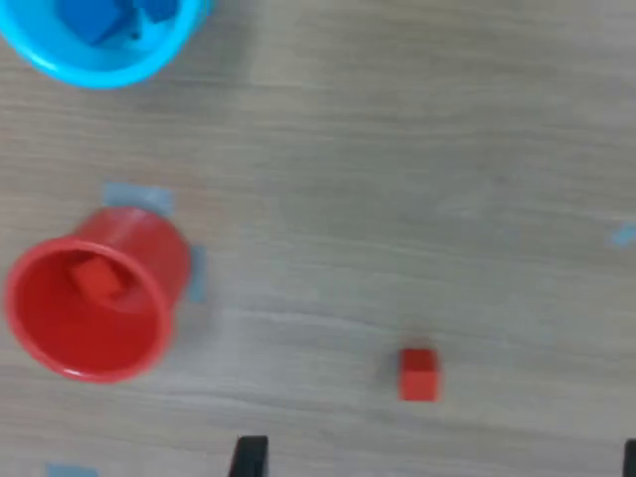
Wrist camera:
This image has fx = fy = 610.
Estimate the distance between the camera and the red cube at x=420, y=372.
A. 0.404 m B. 0.759 m C. 0.215 m D. 1.425 m
A.
How about the red cube at x=420, y=372, does it exceed 0.06 m across?
A. No B. Yes
A.
